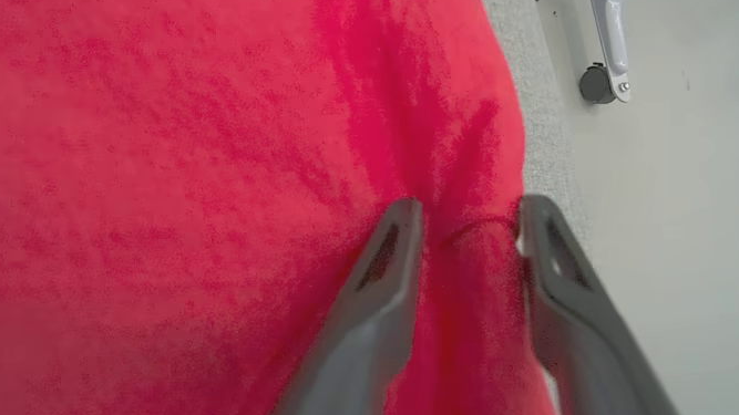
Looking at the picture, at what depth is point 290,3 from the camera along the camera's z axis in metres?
0.114

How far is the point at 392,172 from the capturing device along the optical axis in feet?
0.379

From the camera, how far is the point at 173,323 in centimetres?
9.3

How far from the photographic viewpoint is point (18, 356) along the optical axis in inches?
3.18

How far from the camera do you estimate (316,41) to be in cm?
11.5

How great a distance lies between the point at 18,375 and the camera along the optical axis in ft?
0.264

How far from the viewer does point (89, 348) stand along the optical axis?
85mm

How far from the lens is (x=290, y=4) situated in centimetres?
11.4
